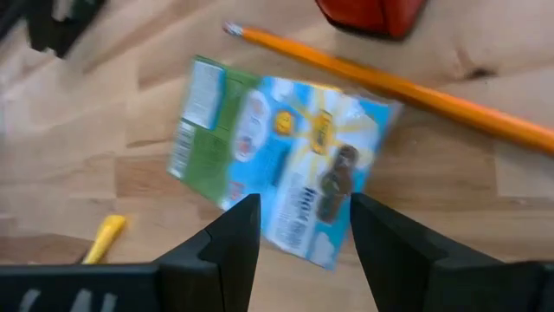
Query: What is the lateral distance, with direction, from the gripper tips to the orange pencil in cm?
Result: right: 7.2 centimeters
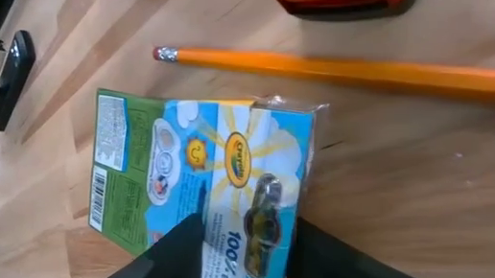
Query: What is the lateral distance, with direction, from the gripper tips to the orange pencil in cm?
Result: right: 5.5 centimeters
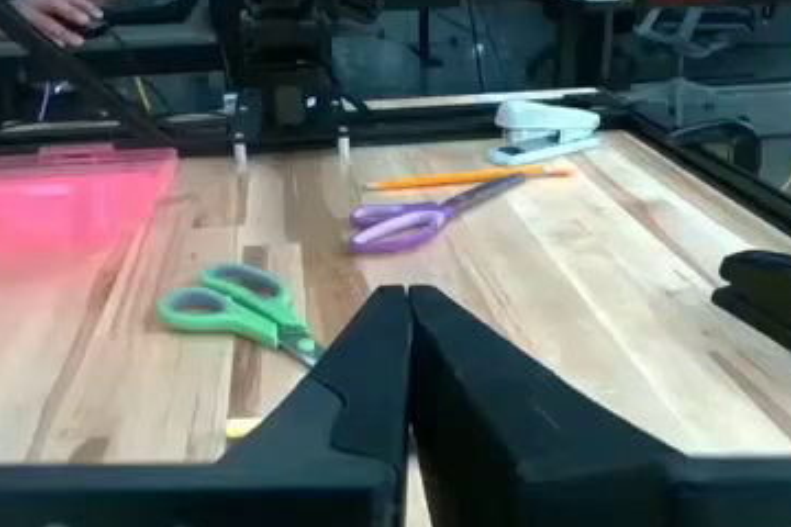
Query: What is the lateral distance, with direction, from the gripper tips to the green scissors in cm?
Result: left: 8.0 centimeters
